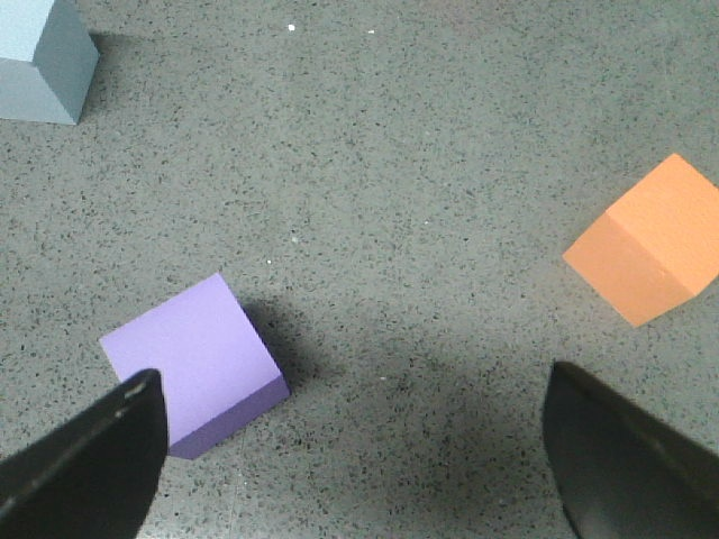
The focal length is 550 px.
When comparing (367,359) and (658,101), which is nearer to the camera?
(367,359)

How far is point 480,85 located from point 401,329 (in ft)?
0.621

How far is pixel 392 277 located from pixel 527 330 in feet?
0.278

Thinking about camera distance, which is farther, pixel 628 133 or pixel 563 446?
pixel 628 133

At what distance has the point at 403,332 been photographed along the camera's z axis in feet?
1.056

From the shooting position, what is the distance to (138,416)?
102 millimetres

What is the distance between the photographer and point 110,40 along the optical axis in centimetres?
39.2

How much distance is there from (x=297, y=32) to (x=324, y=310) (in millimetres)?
212

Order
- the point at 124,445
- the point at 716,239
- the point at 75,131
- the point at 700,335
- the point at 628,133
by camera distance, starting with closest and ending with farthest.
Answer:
1. the point at 124,445
2. the point at 716,239
3. the point at 700,335
4. the point at 75,131
5. the point at 628,133

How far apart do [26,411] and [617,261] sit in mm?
328

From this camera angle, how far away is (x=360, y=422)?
301mm

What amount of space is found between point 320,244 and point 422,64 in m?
0.159

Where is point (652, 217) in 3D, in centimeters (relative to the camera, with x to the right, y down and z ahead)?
(15.5, -2.0, 29.1)

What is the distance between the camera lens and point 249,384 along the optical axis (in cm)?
24.9

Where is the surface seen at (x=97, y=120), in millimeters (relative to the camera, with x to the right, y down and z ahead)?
(-170, -89, 366)

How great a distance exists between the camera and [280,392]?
281mm

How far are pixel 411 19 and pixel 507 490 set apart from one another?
12.81 inches

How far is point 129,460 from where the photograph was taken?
99 millimetres

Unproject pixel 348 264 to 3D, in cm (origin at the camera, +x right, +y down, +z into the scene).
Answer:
(-0.4, 0.5, 33.6)

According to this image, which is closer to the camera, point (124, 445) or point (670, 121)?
point (124, 445)

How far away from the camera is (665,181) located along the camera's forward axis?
0.300 m

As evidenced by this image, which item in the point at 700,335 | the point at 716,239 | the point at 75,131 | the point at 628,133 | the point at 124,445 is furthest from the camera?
the point at 628,133

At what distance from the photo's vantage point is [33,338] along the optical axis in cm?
30.9
